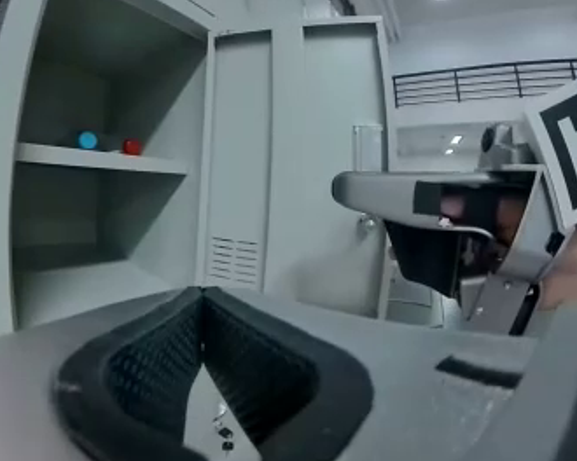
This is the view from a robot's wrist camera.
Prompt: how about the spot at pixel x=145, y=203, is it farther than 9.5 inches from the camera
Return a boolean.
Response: True

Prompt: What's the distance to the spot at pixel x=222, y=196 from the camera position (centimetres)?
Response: 38 centimetres.

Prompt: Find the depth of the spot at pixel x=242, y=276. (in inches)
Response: 15 inches.

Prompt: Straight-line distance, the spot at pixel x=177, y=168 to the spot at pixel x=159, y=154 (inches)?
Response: 3 inches.

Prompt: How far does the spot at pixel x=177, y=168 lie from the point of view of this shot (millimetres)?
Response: 374 millimetres.

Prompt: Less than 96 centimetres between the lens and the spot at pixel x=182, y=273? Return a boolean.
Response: True

